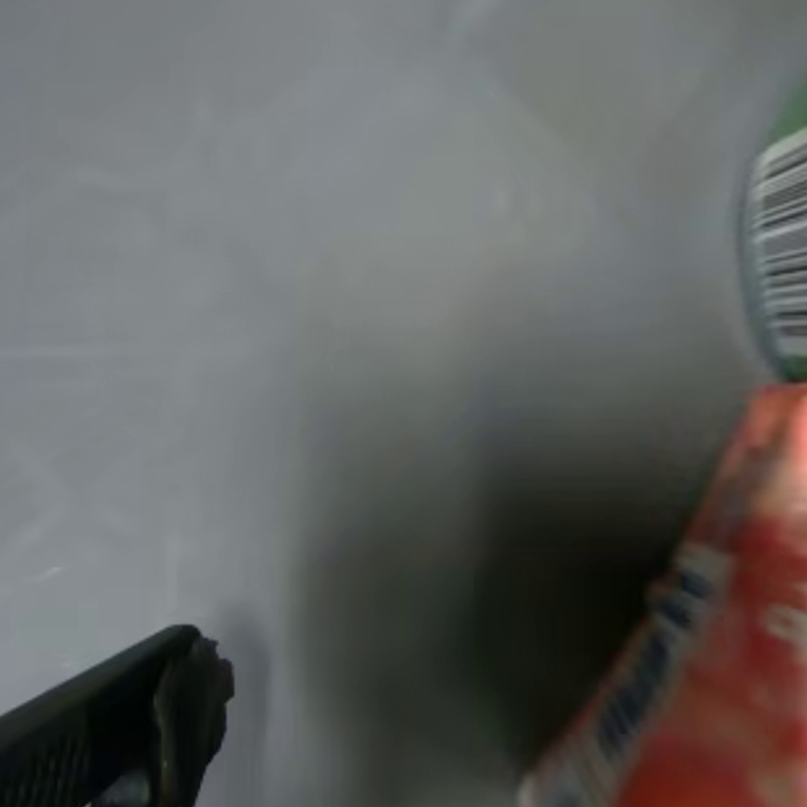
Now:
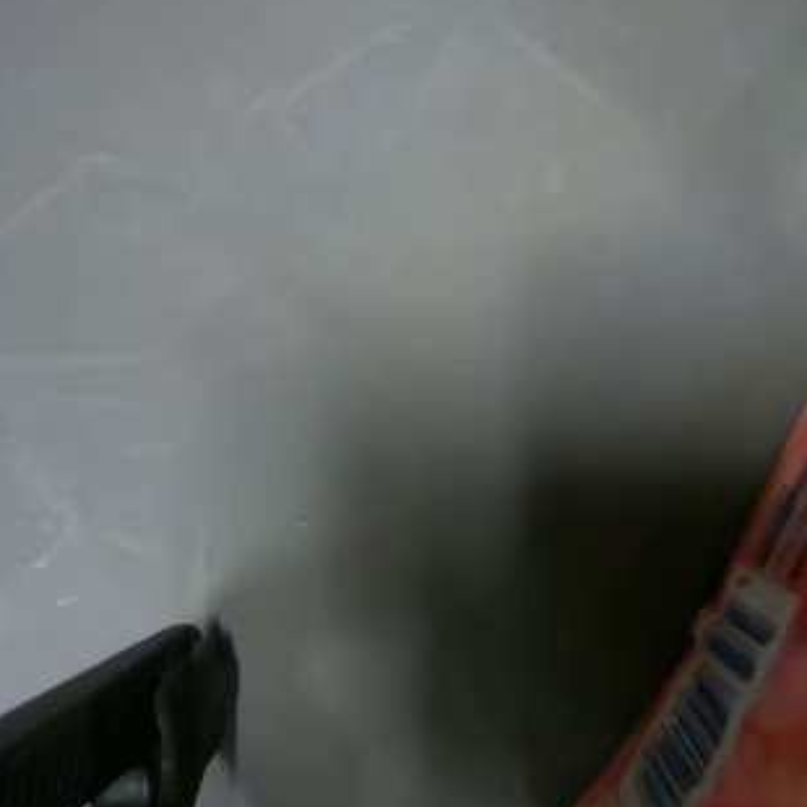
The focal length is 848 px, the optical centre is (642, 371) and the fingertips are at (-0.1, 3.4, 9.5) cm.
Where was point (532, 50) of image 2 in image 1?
[486, 83]
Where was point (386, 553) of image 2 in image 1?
[358, 546]
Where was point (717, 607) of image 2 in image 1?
[666, 578]
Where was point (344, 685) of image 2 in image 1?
[320, 671]
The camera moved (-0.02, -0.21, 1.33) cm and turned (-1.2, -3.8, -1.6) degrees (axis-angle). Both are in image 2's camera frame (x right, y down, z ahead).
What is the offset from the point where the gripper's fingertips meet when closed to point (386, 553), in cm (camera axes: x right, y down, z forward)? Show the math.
In image 1: (358, 546)
Lens distortion: small
With the camera's turn undone = (358, 546) rotated by (1.2, 3.8, 1.6) degrees = (416, 517)
Parallax in y = 517 - 553 = -36 px
Pixels from centre = 517 - 371 = 146 px
Depth = (focal length × move down - pixels from centre × move ahead) / parallax = (848 × (-0.21) - 146 × 1.33) / (-36) = (-178.08 - 194.18) / (-36) = -372.26 / (-36) = 10.3 cm
Right of the camera = (x - centre x) × depth / focal length = (386 - 642) × 10.3 / 848 = -3.1 cm
Down from the camera = (y - centre y) × depth / focal length = (553 - 371) × 10.3 / 848 = 2.2 cm
Offset = (right, down, depth) - fingertips = (-3.1, 2.2, 10.3) - (-0.1, 3.4, 9.5) = (-3.0, -1.2, 0.8) cm
If I closed now, would that point be between the fingertips? maybe
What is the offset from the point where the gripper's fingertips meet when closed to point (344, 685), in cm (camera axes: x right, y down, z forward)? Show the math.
In image 1: (320, 671)
Lens distortion: small
With the camera's turn undone = (320, 671) rotated by (1.2, 3.8, 1.6) degrees = (377, 637)
Parallax in y = 637 - 685 = -48 px
Pixels from centre = 637 - 371 = 266 px
Depth = (focal length × move down - pixels from centre × move ahead) / parallax = (848 × (-0.21) - 266 × 1.33) / (-48) = (-178.08 - 353.78) / (-48) = -531.86 / (-48) = 11.1 cm
Right of the camera = (x - centre x) × depth / focal length = (344 - 642) × 11.1 / 848 = -3.9 cm
Down from the camera = (y - centre y) × depth / focal length = (685 - 371) × 11.1 / 848 = 4.1 cm
Offset = (right, down, depth) - fingertips = (-3.9, 4.1, 11.1) - (-0.1, 3.4, 9.5) = (-3.8, 0.7, 1.6) cm
If I closed now, would that point be between the fingertips? maybe
